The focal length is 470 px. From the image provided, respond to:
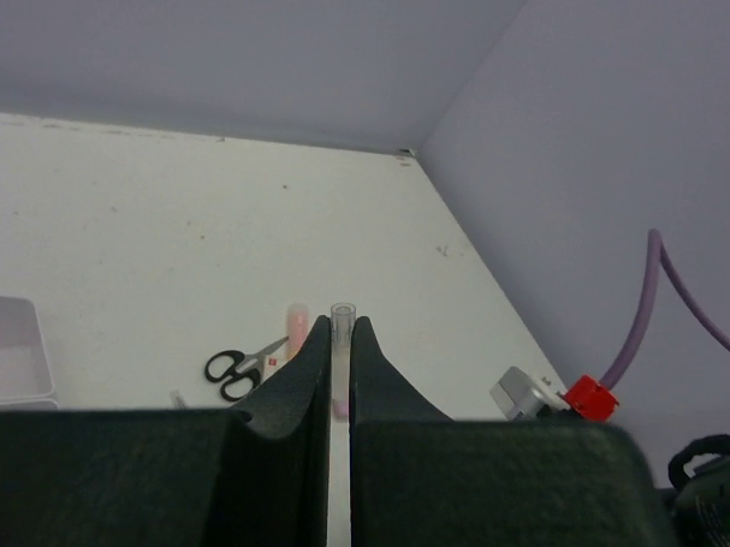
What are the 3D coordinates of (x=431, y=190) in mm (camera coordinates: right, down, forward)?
(139, -174, 983)

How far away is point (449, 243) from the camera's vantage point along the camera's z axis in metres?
0.89

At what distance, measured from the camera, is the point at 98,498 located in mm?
31

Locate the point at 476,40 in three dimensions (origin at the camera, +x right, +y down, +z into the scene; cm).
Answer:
(21.0, -43.8, 87.4)

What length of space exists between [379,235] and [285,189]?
6.84 inches

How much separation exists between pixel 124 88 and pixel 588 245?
766 millimetres

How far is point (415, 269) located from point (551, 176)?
1.007 feet

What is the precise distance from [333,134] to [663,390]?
2.367 ft

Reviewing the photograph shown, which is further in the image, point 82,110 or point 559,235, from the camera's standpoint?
point 559,235

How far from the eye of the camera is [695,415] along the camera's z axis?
0.69 m

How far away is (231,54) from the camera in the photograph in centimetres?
68.3

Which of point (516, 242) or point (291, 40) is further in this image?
point (516, 242)

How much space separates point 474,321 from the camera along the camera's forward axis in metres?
0.79

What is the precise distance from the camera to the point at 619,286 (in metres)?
0.76

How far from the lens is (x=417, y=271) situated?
793 mm

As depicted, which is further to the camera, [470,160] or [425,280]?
[470,160]

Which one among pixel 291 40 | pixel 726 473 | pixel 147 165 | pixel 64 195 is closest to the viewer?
pixel 726 473

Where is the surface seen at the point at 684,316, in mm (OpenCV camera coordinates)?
(479, 65, 692)

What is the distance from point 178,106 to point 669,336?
832mm

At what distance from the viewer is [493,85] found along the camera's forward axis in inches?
36.35

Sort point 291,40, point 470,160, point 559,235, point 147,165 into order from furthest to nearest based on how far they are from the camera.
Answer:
point 470,160
point 559,235
point 291,40
point 147,165

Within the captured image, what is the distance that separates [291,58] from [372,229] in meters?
0.30

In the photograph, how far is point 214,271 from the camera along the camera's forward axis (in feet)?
1.94
